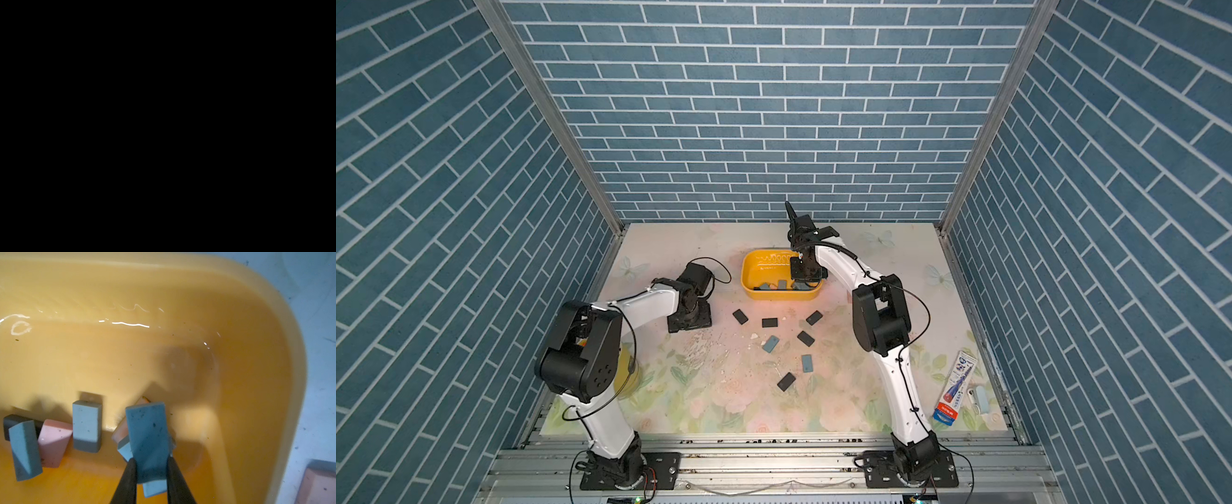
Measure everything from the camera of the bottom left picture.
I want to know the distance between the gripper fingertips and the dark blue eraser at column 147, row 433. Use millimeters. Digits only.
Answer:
24
